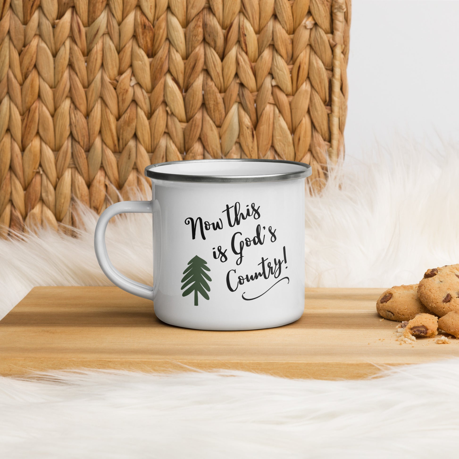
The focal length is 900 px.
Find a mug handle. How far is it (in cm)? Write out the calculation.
Position in the image: (103, 248)
Opposite edges: (124, 201), (132, 294)
Size in the image = √((132 - 124)² + (294 - 201)²) = 93 px
Real size ≈ 5.1 cm
Depth = focal length · real size / size in the image = 900 · 5.1 / 93 = 49.4 cm
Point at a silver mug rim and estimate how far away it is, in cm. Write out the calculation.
Position in the image: (230, 179)
Opposite edges: (146, 173), (311, 172)
Size in the image = √((311 - 146)² + (173 - 172)²) = 165 px
Real size ≈ 8.5 cm
Depth = focal length · real size / size in the image = 900 · 8.5 / 165 = 46.4 cm
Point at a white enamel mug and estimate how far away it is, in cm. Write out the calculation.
Position in the image: (220, 244)
Opposite edges: (96, 255), (303, 234)
Size in the image = √((303 - 96)² + (255 - 234)²) = 208 px
Real size ≈ 11.0 cm
Depth = focal length · real size / size in the image = 900 · 11.0 / 208 = 47.6 cm
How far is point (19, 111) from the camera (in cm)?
67.1
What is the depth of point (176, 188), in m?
0.469
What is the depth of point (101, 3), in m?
0.649
